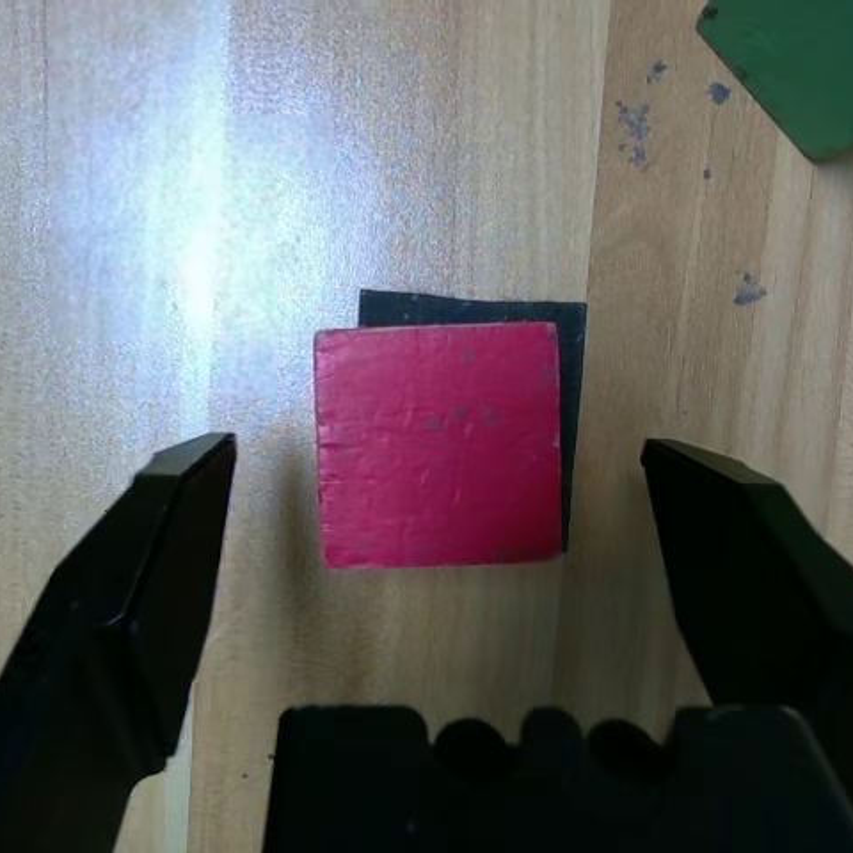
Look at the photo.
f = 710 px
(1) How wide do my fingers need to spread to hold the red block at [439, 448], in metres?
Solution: 0.040
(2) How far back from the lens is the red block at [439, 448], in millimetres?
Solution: 119
